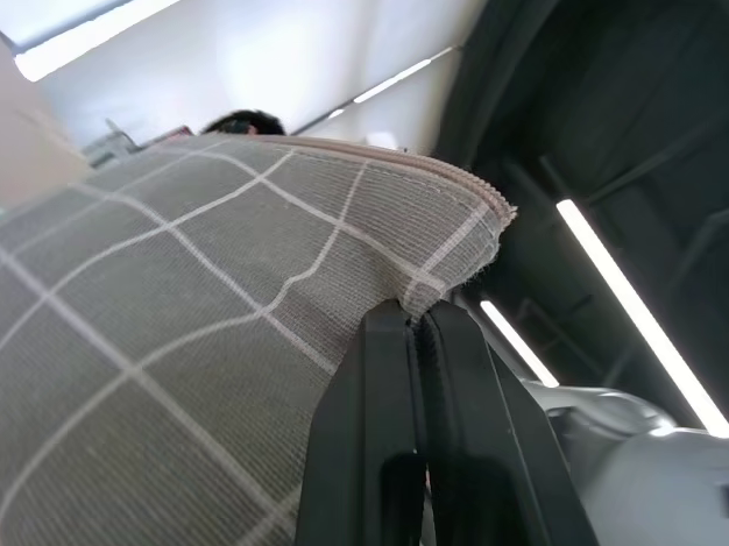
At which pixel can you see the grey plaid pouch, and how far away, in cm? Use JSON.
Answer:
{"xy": [169, 334], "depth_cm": 10.2}

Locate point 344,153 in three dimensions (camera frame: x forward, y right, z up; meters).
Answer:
(0.135, -0.006, 0.035)

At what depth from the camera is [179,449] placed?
0.083 m

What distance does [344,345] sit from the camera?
0.099 m

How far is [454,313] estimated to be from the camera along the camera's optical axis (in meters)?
0.082

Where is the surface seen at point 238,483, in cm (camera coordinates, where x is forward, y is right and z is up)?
(7.7, -2.1, -3.6)

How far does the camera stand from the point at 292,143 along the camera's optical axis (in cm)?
15.3

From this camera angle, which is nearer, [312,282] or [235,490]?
[235,490]

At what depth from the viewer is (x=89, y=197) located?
151 mm

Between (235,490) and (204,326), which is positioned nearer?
(235,490)

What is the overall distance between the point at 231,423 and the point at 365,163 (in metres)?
0.075

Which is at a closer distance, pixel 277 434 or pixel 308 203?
pixel 277 434

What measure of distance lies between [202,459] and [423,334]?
0.045m

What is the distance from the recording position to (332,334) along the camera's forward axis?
0.334 feet

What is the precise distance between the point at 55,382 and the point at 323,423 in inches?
2.69

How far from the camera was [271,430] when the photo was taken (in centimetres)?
8.5

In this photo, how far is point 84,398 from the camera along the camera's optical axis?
92 millimetres

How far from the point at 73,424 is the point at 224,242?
5.5cm
